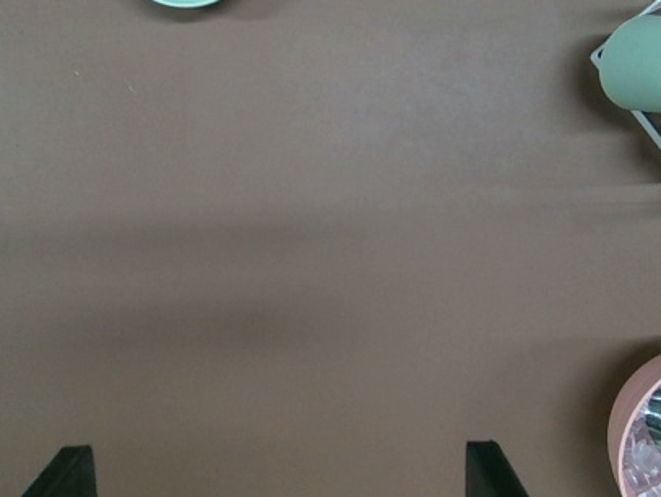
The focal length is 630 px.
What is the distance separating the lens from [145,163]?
0.594 metres

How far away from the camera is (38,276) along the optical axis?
2.013ft

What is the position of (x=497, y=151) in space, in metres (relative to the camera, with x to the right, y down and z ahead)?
(0.156, -0.091, 0.586)

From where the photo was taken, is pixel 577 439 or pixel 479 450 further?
pixel 577 439

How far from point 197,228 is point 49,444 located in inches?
10.72

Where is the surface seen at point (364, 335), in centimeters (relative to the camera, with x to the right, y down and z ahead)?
(3.3, 8.4, 61.7)

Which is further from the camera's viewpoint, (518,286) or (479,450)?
(518,286)

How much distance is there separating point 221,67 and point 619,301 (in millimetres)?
439

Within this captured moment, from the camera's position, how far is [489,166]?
1.932 ft

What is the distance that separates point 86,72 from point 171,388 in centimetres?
31.7

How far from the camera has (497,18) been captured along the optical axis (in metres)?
0.568

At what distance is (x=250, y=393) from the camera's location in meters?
0.628

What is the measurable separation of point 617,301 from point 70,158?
0.543 meters

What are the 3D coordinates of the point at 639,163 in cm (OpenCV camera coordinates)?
(28.9, -8.0, 58.6)

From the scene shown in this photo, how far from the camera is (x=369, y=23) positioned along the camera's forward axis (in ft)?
1.872

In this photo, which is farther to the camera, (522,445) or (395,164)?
(522,445)

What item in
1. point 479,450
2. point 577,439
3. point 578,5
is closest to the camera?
point 479,450

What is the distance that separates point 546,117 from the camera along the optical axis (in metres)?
0.581

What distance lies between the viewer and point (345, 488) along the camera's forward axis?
64.2 cm

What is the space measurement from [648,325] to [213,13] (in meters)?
0.509

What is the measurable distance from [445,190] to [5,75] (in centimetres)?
43.1

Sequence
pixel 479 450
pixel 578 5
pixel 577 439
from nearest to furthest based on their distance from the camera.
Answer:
pixel 479 450 < pixel 578 5 < pixel 577 439

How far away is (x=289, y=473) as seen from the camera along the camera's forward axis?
25.21 inches
